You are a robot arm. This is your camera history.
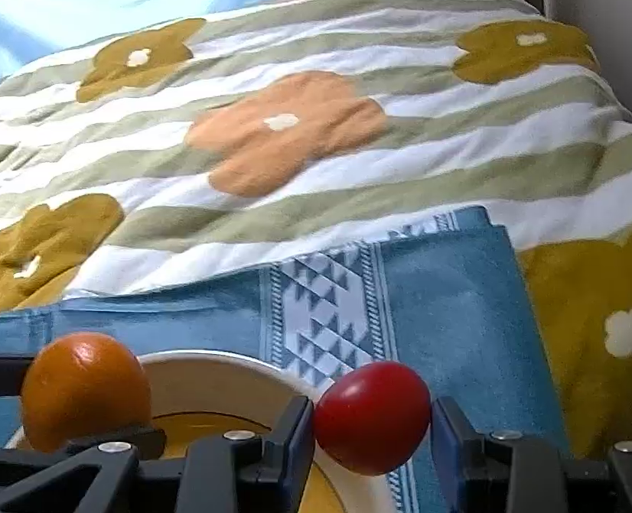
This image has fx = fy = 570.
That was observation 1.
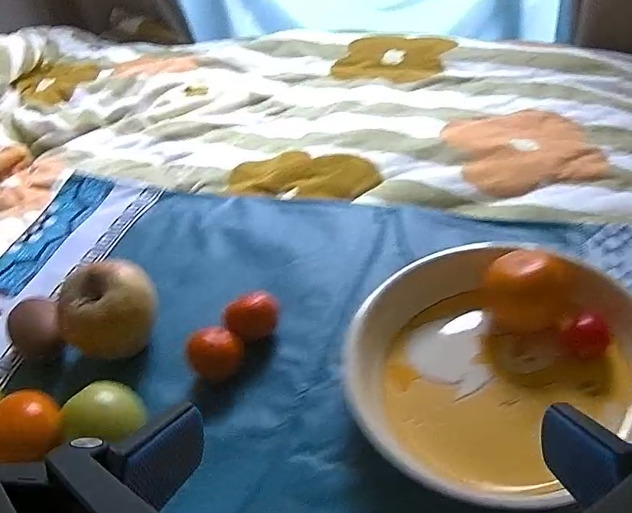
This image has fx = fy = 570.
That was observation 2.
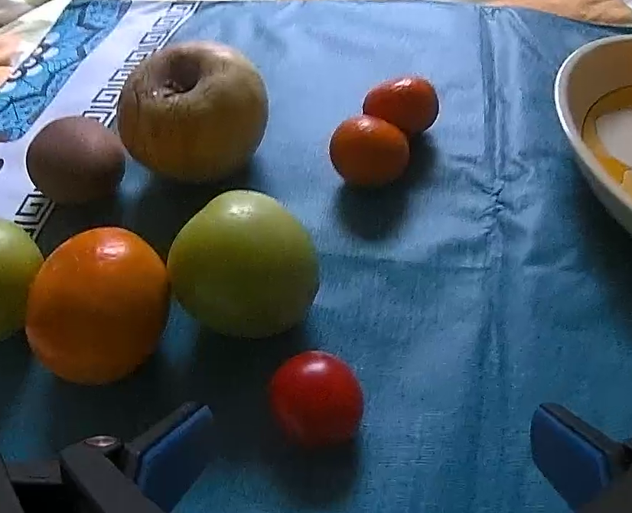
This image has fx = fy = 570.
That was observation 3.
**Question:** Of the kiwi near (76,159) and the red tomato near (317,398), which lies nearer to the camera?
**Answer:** The red tomato

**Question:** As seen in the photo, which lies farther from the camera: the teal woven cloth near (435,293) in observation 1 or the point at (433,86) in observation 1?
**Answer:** The point at (433,86) in observation 1

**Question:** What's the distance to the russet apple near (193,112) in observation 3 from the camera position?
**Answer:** 24.4 cm

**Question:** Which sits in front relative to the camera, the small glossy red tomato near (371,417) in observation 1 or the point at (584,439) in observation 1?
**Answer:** The small glossy red tomato near (371,417) in observation 1

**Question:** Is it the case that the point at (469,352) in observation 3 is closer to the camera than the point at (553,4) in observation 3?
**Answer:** Yep

